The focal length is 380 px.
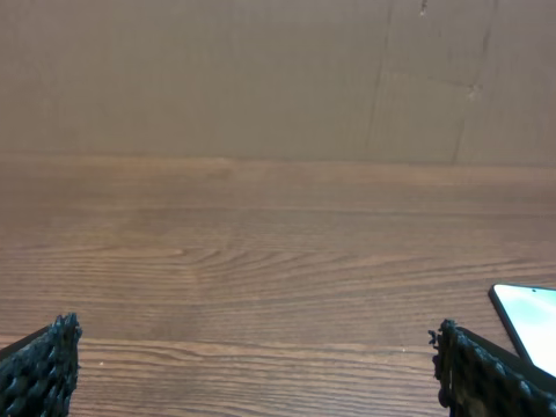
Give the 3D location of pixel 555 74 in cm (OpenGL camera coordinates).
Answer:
(41.1, 19.9, -57.1)

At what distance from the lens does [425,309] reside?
339mm

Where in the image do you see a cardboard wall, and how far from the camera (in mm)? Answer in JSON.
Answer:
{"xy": [239, 70], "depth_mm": 558}

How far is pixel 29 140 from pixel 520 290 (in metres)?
0.708

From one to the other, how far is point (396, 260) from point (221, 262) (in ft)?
0.600

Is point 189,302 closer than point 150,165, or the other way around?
point 189,302

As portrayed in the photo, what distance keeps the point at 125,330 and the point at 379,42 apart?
0.496 m

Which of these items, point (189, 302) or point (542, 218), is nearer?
point (189, 302)

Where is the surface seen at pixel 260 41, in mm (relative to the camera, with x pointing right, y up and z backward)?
(-26, 241, -540)

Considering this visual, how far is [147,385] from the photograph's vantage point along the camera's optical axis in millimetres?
262

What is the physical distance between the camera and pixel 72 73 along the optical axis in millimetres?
554

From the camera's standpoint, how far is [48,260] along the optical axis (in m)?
0.376

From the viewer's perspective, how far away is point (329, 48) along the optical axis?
21.53 inches

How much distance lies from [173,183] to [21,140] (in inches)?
11.57

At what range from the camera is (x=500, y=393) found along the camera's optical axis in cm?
7.4

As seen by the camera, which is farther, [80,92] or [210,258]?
[80,92]

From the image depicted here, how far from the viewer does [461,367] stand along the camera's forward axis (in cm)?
8.7

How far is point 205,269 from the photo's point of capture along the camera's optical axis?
1.227 feet
